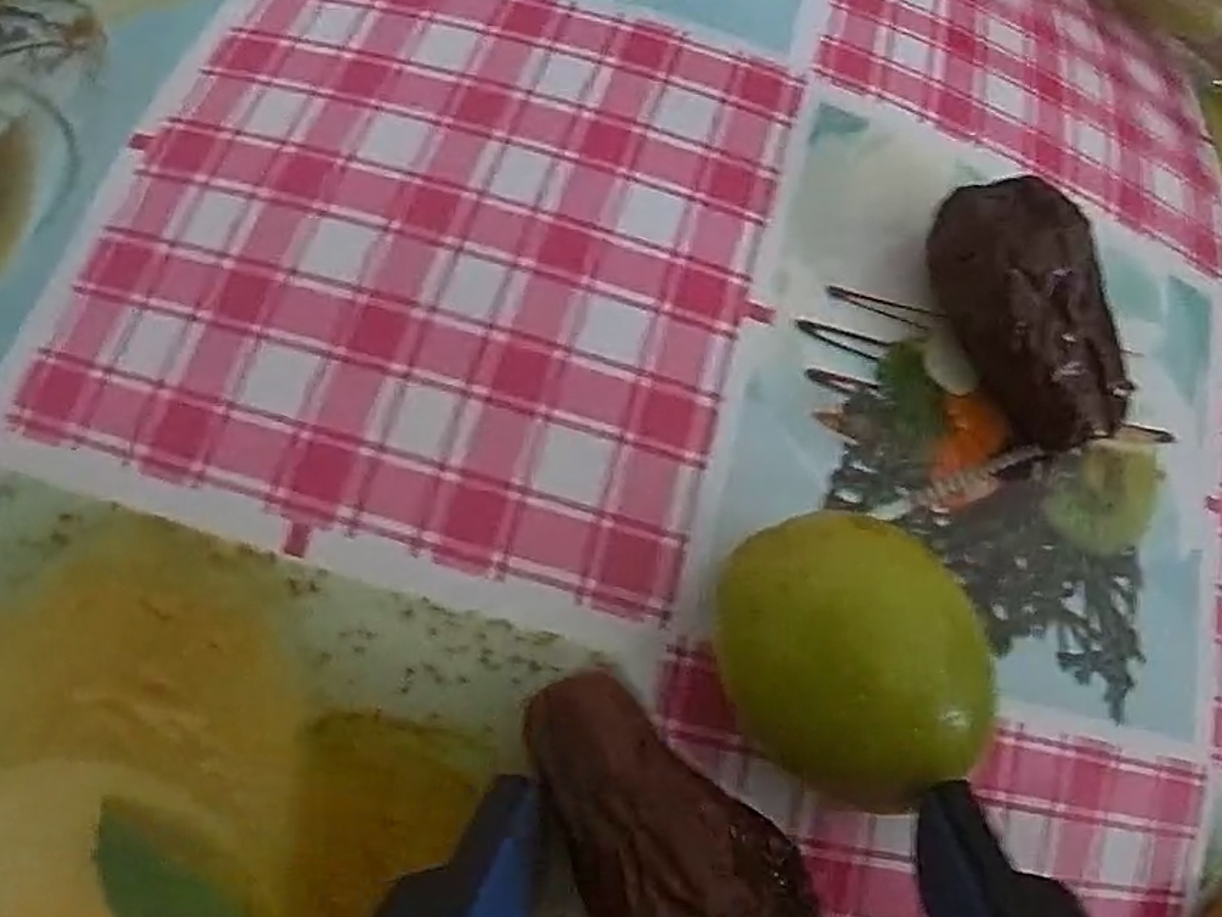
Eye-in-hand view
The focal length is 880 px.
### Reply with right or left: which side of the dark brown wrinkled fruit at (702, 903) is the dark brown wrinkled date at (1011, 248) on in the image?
Right.

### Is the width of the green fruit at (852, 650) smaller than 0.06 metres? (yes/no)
Yes.

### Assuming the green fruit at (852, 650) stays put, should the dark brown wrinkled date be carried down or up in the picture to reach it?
Down.

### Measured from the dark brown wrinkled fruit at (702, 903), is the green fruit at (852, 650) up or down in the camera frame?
Up.

